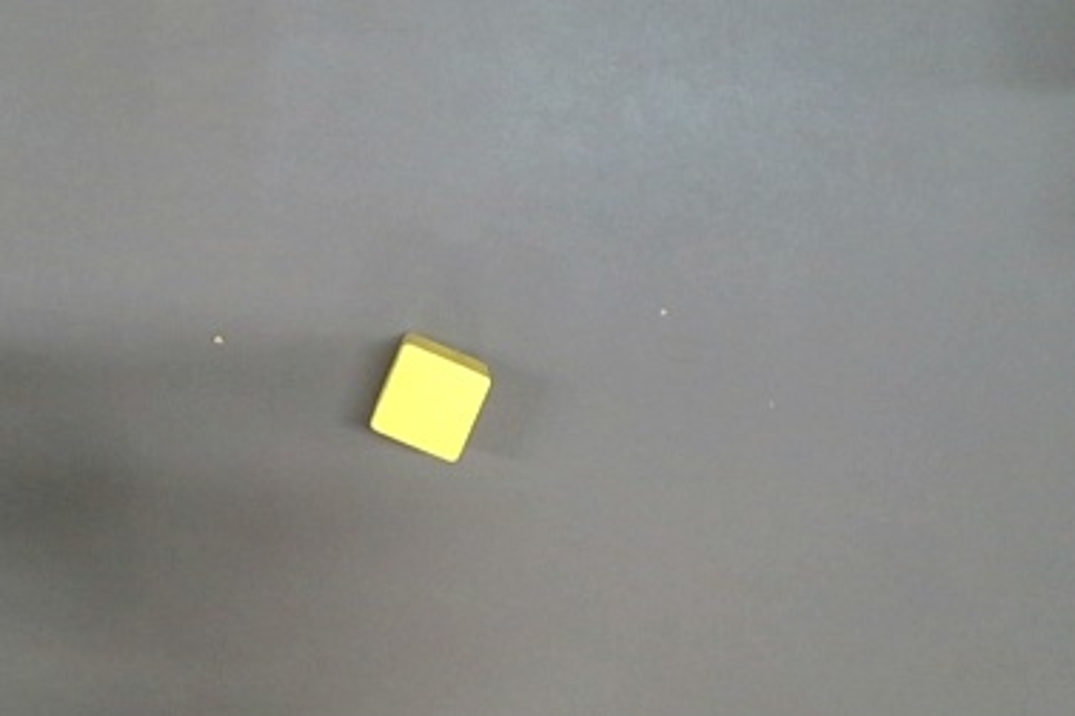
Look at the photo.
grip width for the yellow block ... 4.9 cm
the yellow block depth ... 56.6 cm
